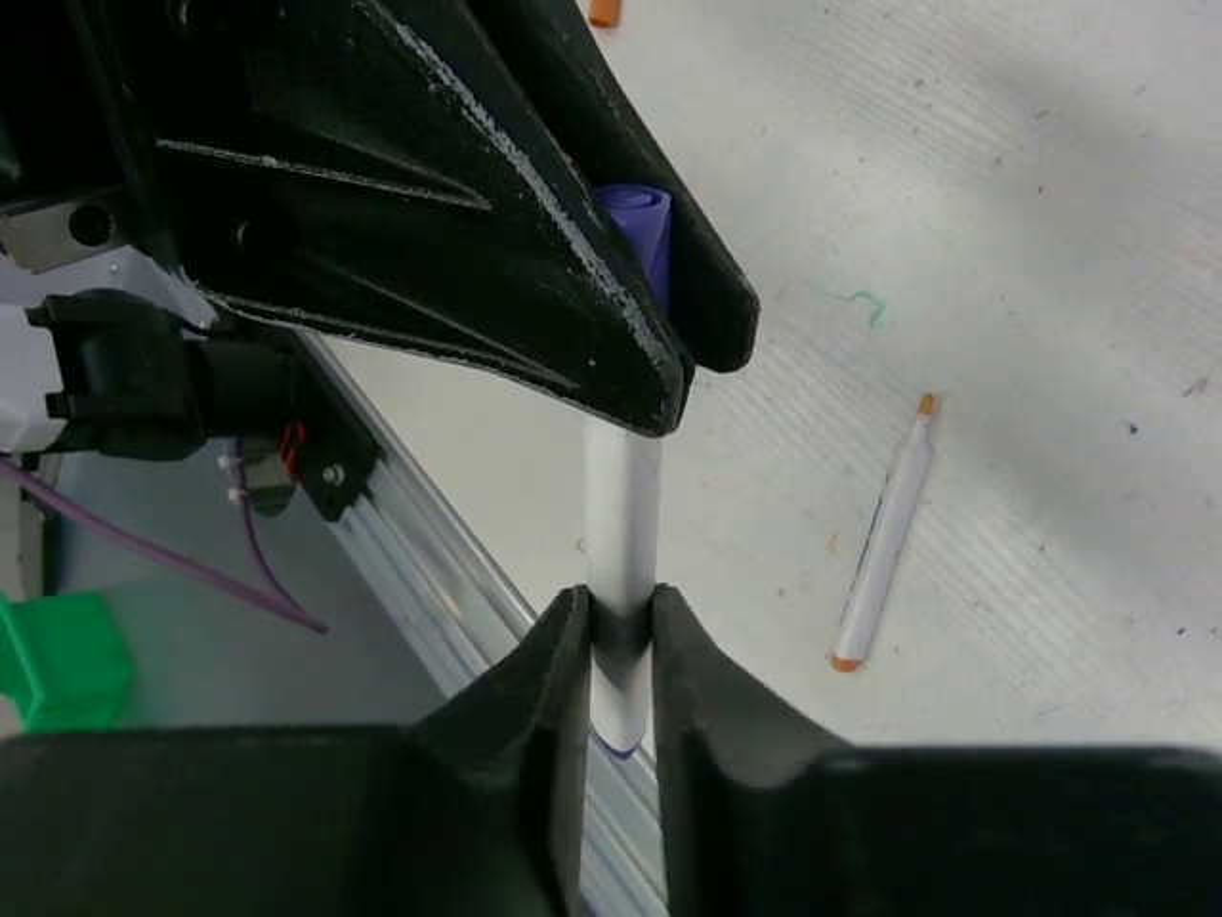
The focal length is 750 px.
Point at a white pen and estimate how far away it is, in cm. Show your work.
Pixel: (902, 491)
Edges: (842, 671), (932, 395)
Size in the image = sqrt((932 - 842)^2 + (671 - 395)^2) = 290 px
Physical size ≈ 11.5 cm
Depth = focal length * physical size / size in the image = 750 * 11.5 / 290 = 29.7 cm
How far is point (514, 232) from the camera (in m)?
0.092
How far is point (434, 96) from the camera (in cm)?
8.7
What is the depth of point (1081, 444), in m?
0.248
